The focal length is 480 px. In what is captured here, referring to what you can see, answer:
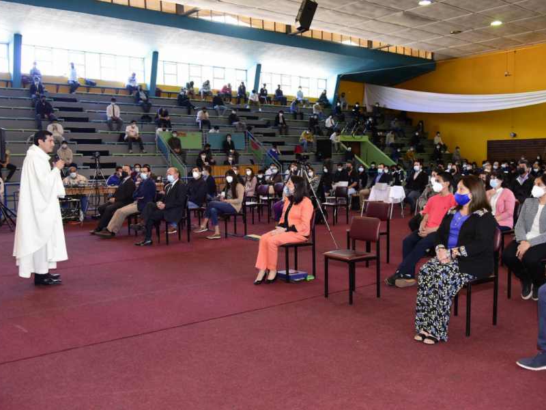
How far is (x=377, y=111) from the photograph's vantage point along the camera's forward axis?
23.6 metres

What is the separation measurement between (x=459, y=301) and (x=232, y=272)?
262cm

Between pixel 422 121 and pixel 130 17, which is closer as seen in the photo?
pixel 130 17

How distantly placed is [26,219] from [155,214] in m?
2.90

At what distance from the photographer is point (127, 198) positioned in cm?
888

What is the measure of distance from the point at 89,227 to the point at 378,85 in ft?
56.0

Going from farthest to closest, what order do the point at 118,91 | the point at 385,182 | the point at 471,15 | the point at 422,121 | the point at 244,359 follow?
the point at 422,121, the point at 118,91, the point at 471,15, the point at 385,182, the point at 244,359

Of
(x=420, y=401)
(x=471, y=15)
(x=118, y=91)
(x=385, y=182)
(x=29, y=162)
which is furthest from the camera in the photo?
(x=118, y=91)

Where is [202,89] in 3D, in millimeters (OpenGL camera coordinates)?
(-2973, 4841, -20412)

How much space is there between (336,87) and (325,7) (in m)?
10.5

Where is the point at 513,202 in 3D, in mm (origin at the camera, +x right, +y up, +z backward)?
(2873, 28, -5765)

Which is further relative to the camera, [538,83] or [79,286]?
[538,83]

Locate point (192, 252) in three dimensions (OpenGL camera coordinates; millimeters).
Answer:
(-1213, -712, -7274)

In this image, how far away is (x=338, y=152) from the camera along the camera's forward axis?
20.4m

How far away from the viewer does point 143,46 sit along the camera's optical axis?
1849cm

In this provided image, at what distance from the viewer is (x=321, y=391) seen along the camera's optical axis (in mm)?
2838

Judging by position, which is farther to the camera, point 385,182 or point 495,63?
point 495,63

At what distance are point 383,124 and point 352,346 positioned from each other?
21564 mm

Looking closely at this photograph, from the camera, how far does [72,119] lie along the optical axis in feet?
52.5

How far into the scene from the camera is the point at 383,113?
2454 cm

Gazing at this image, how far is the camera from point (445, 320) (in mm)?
3598

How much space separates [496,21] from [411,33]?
2.81 meters

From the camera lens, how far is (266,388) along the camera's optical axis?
2.89 metres
